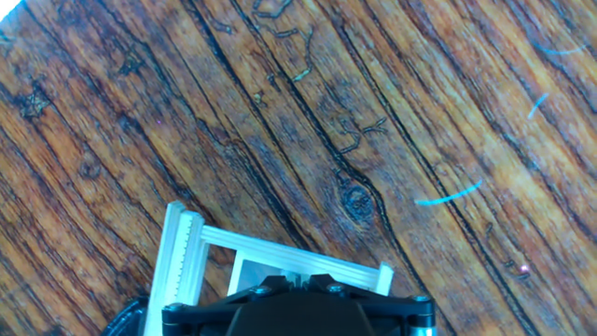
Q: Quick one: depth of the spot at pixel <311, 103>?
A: 27.6 cm
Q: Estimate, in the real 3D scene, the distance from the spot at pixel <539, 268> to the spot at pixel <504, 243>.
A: 2.7 cm
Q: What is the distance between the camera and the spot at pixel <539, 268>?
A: 27.0 cm
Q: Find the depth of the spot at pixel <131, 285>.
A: 30.5 cm
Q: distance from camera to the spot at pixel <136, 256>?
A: 30.2 cm
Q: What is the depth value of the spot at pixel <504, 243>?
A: 27.2 cm
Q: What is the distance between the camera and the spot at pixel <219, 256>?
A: 29.5 cm
